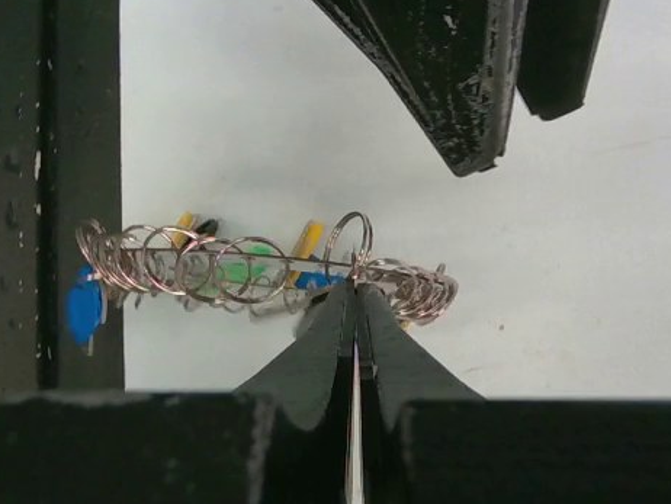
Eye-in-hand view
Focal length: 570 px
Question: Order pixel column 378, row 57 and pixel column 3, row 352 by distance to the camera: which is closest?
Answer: Pixel column 378, row 57.

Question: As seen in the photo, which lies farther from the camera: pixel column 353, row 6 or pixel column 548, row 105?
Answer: Pixel column 548, row 105.

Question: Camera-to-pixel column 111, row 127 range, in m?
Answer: Around 0.338 meters.

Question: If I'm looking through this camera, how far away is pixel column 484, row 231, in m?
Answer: Around 0.407 meters.

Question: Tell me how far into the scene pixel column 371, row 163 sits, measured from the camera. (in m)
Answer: Around 0.382 meters.

